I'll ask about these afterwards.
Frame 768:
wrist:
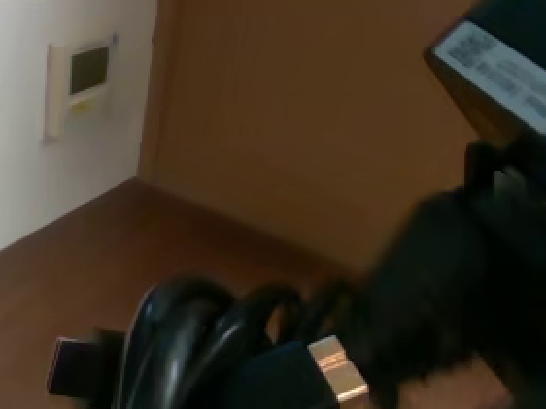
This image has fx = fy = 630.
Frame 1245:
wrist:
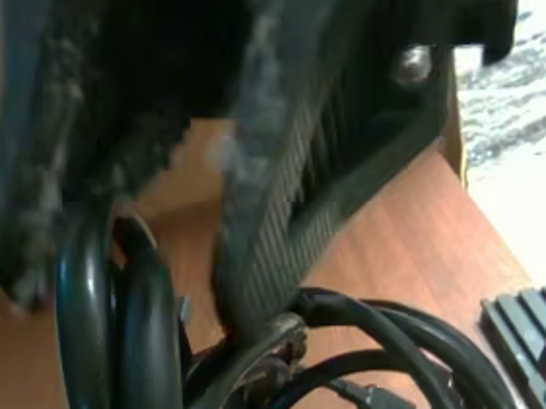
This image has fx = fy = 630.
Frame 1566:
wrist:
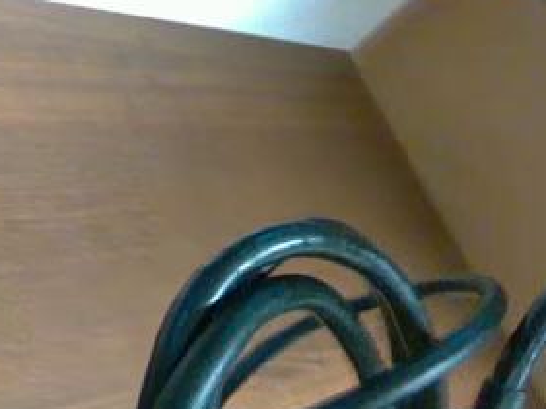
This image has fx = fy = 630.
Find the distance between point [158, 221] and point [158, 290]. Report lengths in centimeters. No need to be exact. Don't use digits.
Seven centimetres
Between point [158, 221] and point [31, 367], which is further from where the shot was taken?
Point [158, 221]
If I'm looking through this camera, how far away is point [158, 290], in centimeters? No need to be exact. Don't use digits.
Fifty-two centimetres
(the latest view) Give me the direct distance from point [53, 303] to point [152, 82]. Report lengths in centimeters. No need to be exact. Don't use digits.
Twenty-nine centimetres
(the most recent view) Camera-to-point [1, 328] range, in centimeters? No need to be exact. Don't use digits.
Forty-one centimetres
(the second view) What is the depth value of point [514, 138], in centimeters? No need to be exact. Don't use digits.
Two hundred twenty-eight centimetres
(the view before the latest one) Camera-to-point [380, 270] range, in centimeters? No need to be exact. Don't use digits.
Seventy-two centimetres
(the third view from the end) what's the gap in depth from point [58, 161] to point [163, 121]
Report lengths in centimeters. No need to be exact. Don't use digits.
Eighteen centimetres
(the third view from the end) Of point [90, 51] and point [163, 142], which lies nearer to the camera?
Point [90, 51]
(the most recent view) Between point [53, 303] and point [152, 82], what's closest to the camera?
Point [53, 303]
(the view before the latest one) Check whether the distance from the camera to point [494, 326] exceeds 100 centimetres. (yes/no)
No
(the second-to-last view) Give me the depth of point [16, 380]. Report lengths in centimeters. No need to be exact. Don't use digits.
Seventy-two centimetres
